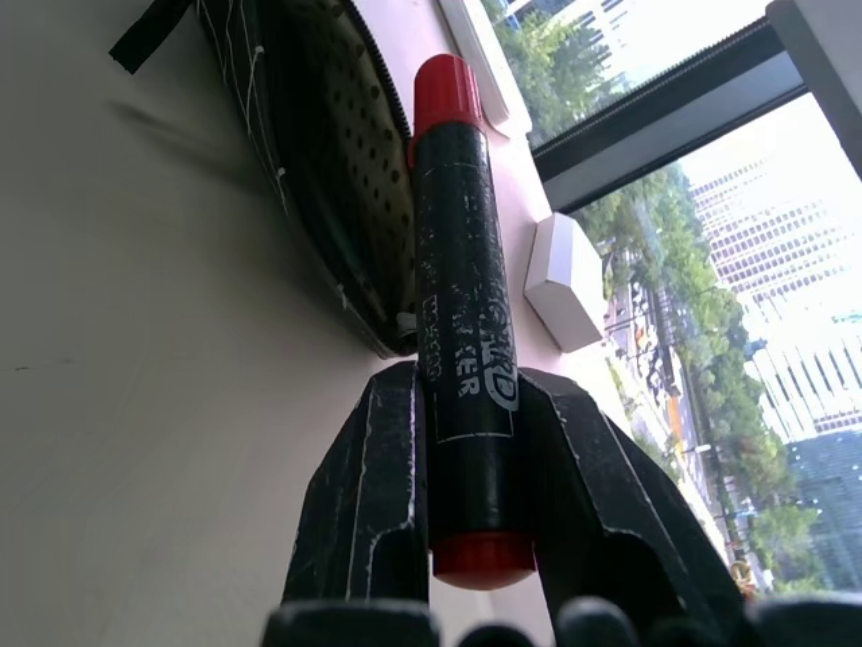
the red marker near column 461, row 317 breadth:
1.7 centimetres
